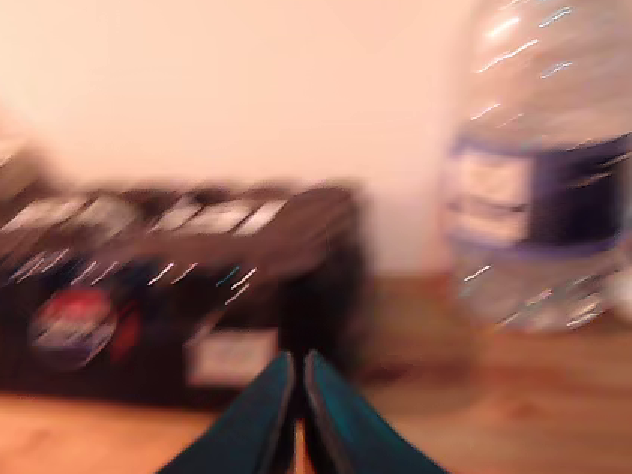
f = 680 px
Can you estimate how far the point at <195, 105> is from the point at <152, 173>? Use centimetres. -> approx. 9.8 centimetres
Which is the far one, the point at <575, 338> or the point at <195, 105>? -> the point at <195, 105>
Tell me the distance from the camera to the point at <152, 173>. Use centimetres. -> approx. 76.9 centimetres
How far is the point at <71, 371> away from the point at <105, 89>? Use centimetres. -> approx. 34.0 centimetres
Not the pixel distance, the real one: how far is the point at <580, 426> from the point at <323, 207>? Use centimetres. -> approx. 27.6 centimetres
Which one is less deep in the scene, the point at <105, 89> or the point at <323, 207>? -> the point at <323, 207>
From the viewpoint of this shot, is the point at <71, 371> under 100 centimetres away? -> yes
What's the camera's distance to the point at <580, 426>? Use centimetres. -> approx. 49.7 centimetres
